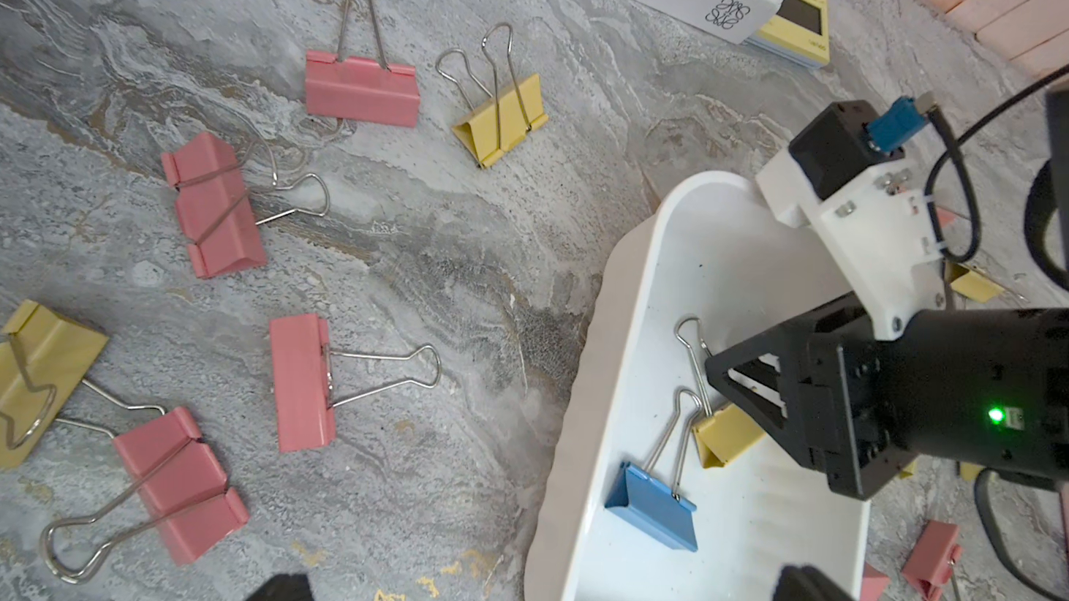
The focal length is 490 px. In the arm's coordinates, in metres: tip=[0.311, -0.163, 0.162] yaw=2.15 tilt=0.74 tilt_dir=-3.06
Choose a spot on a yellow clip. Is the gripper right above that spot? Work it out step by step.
Yellow clip: at (26, 373)
Where the gripper would land: (415, 477)
Offset right in the image: about -0.132 m
Offset up in the image: about 0.043 m
Image right, in the arm's axes = (cos(yaw), sin(yaw)) = (cos(2.15), sin(2.15)) = (-0.547, 0.837)
Image up, in the arm's axes = (-sin(yaw), cos(yaw)) = (-0.837, -0.547)
Move = offset right * image right + offset up * image up = -0.132 * (-0.547, 0.837) + 0.043 * (-0.837, -0.547) = (0.036, -0.134) m
New position = tip + move = (0.311, -0.163) + (0.036, -0.134) = (0.347, -0.297) m
Length of the move = sqrt(0.036^2 + (-0.134)^2) = 0.139 m
Lined up (within 0.02 m)? 0.139 >= 0.02, so no
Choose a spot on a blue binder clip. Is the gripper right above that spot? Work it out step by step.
Blue binder clip: at (651, 504)
Where the gripper would land: (415, 477)
Offset right in the image: about 0.118 m
Offset up in the image: about -0.017 m
Image right, in the arm's axes = (cos(yaw), sin(yaw)) = (cos(2.15), sin(2.15)) = (-0.547, 0.837)
Image up, in the arm's axes = (-sin(yaw), cos(yaw)) = (-0.837, -0.547)
Move = offset right * image right + offset up * image up = 0.118 * (-0.547, 0.837) + (-0.017) * (-0.837, -0.547) = (-0.050, 0.108) m
New position = tip + move = (0.311, -0.163) + (-0.050, 0.108) = (0.261, -0.055) m
Length of the move = sqrt((-0.050)^2 + 0.108^2) = 0.119 m
Lined up (within 0.02 m)? 0.119 >= 0.02, so no
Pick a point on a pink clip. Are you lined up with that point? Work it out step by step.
Pink clip: at (928, 570)
Where the gripper would land: (415, 477)
Offset right in the image: about 0.350 m
Offset up in the image: about -0.078 m
Image right, in the arm's axes = (cos(yaw), sin(yaw)) = (cos(2.15), sin(2.15)) = (-0.547, 0.837)
Image up, in the arm's axes = (-sin(yaw), cos(yaw)) = (-0.837, -0.547)
Move = offset right * image right + offset up * image up = 0.350 * (-0.547, 0.837) + (-0.078) * (-0.837, -0.547) = (-0.126, 0.336) m
New position = tip + move = (0.311, -0.163) + (-0.126, 0.336) = (0.185, 0.173) m
Length of the move = sqrt((-0.126)^2 + 0.336^2) = 0.359 m
Lined up (within 0.02 m)? 0.359 >= 0.02, so no
